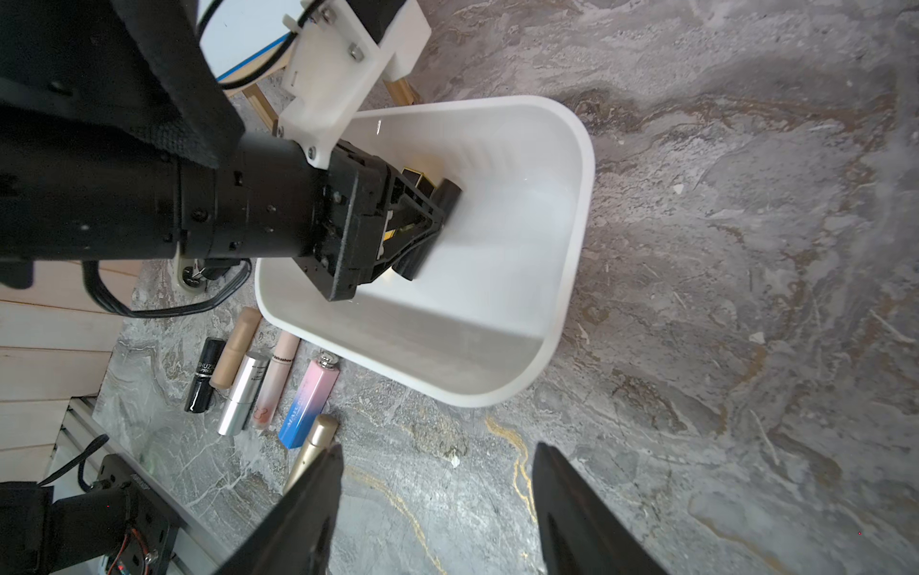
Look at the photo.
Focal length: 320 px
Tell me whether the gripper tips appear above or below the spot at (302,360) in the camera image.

below

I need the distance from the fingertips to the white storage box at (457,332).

14.6 centimeters

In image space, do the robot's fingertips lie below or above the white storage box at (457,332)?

below

